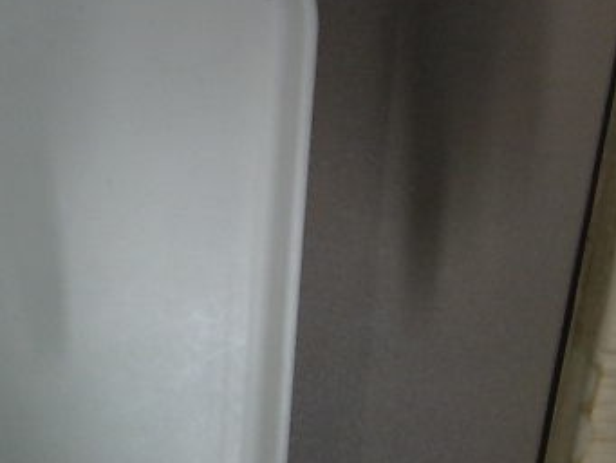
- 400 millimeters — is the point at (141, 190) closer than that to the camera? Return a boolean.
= true
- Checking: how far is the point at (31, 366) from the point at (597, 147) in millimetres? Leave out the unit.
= 148
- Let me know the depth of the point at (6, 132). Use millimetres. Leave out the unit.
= 187
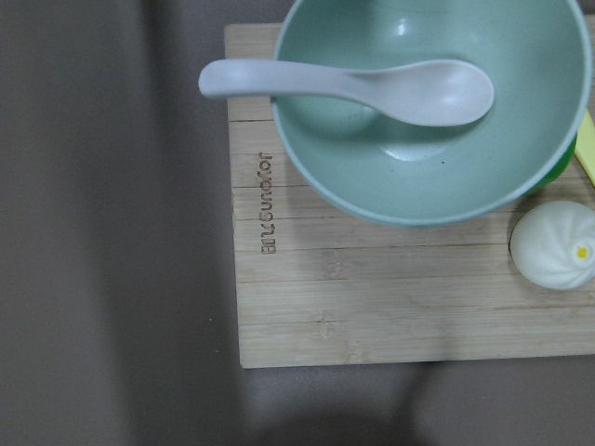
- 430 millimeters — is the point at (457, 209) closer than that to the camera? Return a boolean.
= true
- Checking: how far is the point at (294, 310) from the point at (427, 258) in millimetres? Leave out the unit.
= 101
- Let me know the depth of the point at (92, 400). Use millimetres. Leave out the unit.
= 328
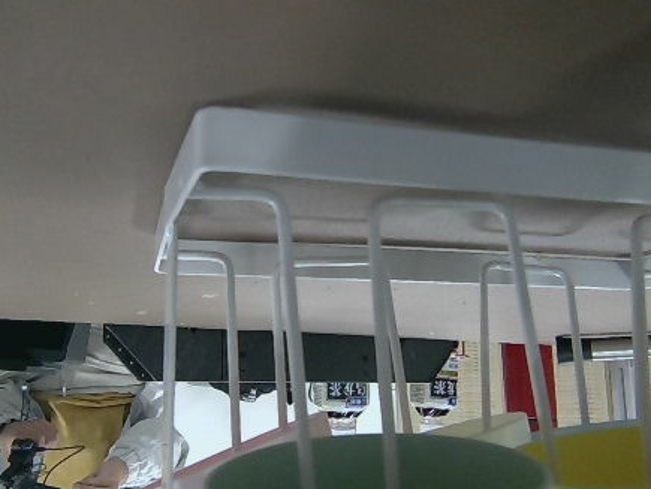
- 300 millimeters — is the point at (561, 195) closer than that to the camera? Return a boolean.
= true
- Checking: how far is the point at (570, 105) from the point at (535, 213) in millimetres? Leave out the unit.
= 95
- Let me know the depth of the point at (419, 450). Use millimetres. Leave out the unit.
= 172
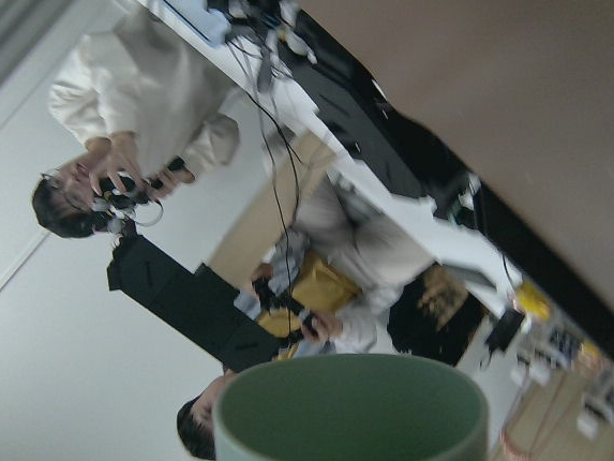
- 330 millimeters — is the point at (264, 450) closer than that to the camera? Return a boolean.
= true
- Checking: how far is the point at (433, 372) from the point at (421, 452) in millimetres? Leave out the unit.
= 23
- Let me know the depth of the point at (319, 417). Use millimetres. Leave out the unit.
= 159
